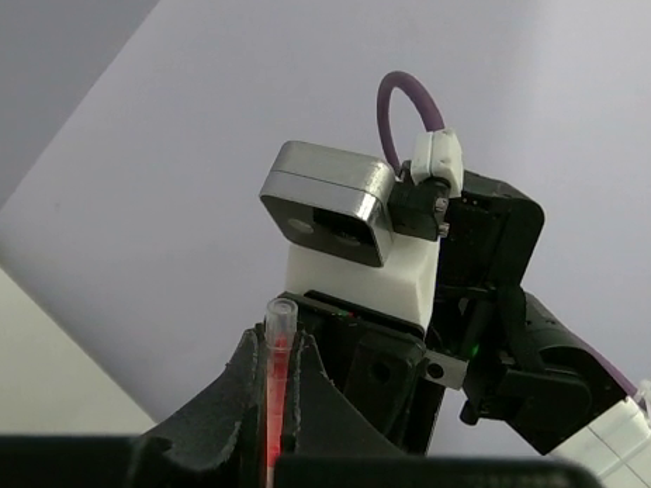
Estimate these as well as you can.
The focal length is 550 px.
* **depth of the surface at (7, 0):** 52.9 centimetres.
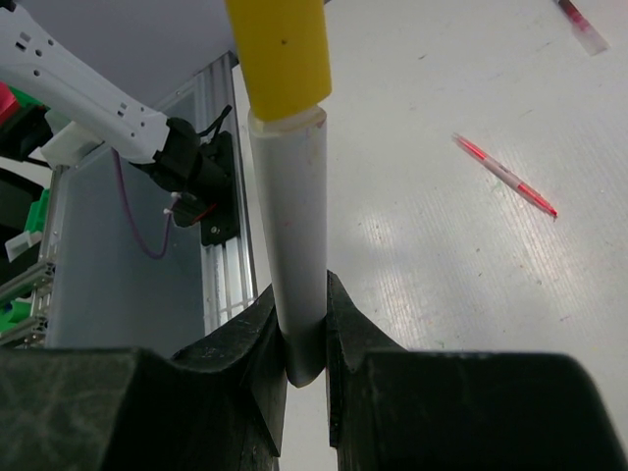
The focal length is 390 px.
* **depth of the surface at (316, 18):** 5.4 centimetres.
